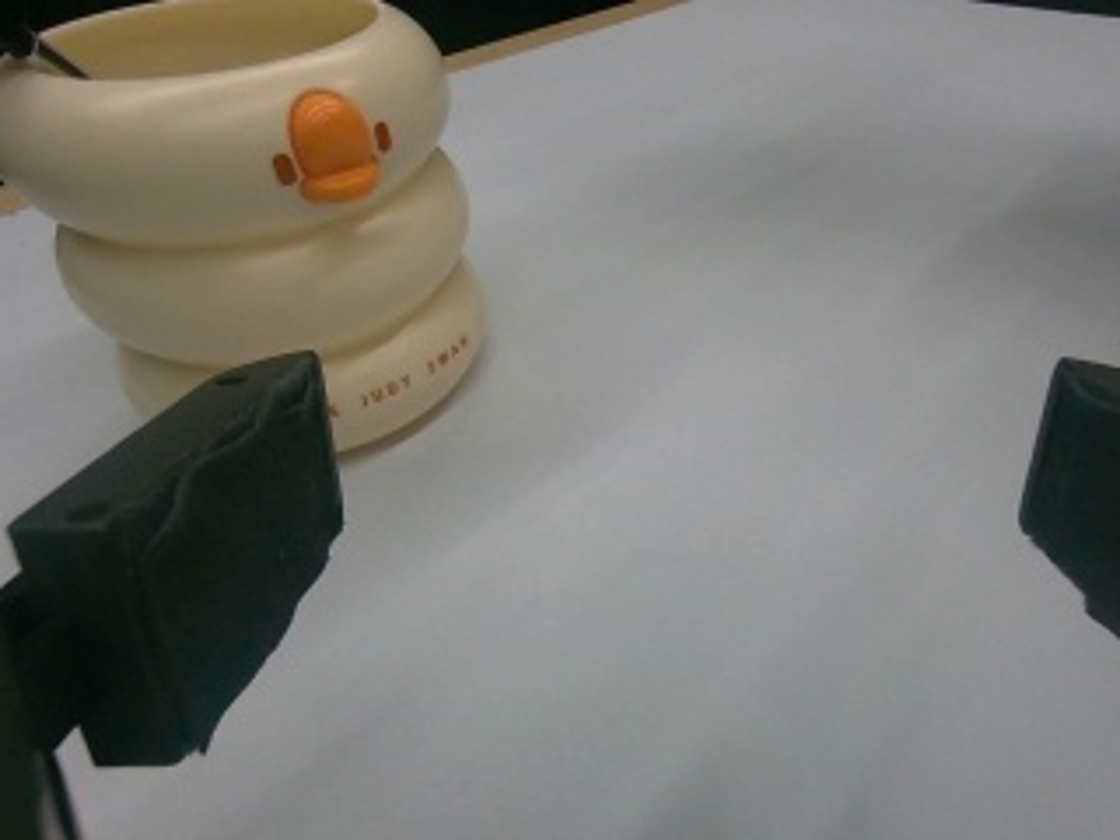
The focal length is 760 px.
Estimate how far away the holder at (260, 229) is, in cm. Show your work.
Actual span ≈ 9.7 cm
Edges: (57, 256), (465, 192)
Span in pixels = √((465 − 57)² + (256 − 192)²) = 413 px
Depth = focal length × actual span / span in pixels = 760 × 9.7 / 413 = 17.8 cm
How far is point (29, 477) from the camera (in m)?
0.21
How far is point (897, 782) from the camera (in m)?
0.14
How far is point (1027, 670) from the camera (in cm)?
15.5
